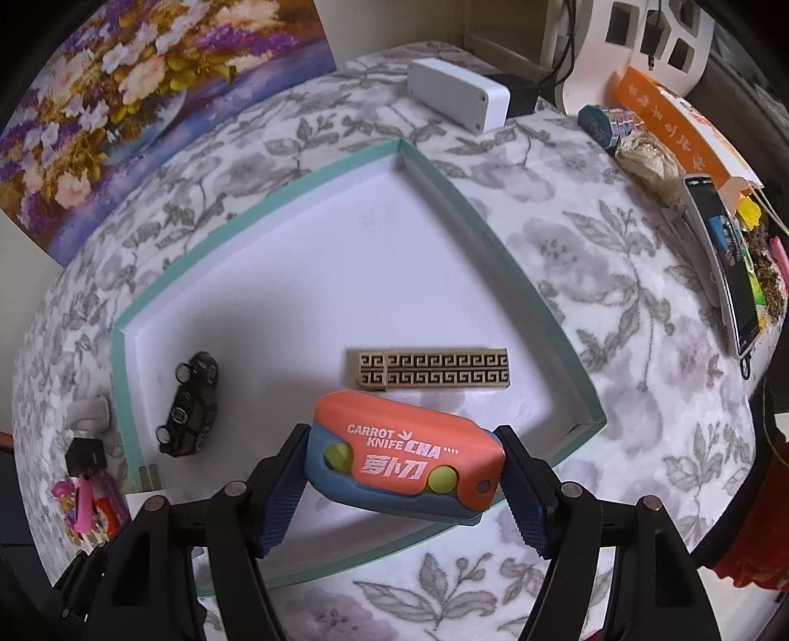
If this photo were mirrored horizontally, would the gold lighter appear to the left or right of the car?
left
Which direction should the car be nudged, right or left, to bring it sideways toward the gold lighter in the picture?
right
